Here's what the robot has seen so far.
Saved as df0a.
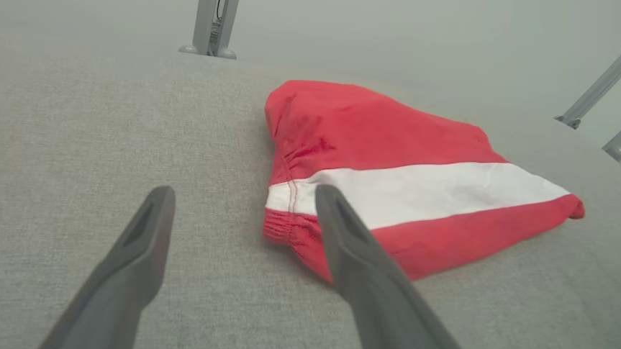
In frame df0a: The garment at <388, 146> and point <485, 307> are 11.5 centimeters apart.
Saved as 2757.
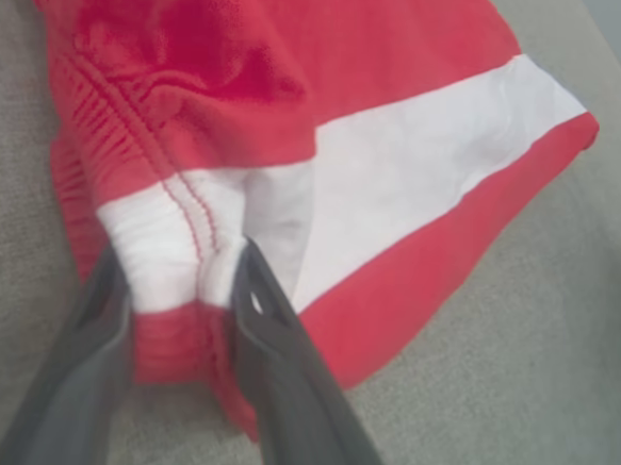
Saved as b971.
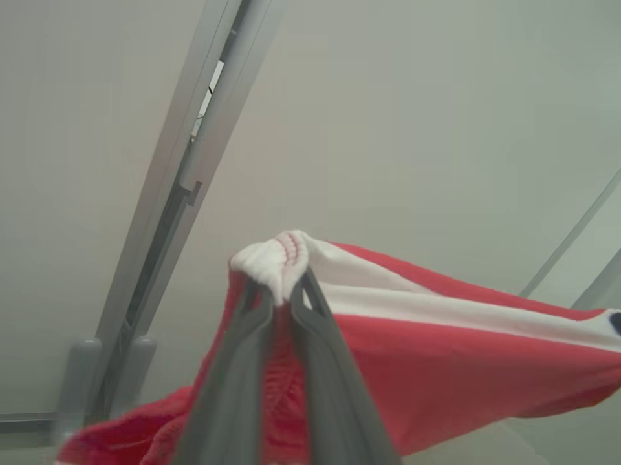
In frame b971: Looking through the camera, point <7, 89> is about 22.9 centimeters away.
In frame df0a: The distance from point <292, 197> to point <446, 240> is 10.6 centimeters.
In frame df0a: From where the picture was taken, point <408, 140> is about 26.0 centimeters away.
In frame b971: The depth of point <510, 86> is 52.8 centimeters.
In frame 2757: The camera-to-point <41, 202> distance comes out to 11.2 centimeters.
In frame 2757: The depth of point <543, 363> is 25.0 centimeters.
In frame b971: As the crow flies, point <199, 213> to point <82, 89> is 17.3 centimeters.
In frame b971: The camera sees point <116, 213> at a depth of 32.4 centimeters.
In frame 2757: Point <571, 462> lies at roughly 24.7 centimeters from the camera.
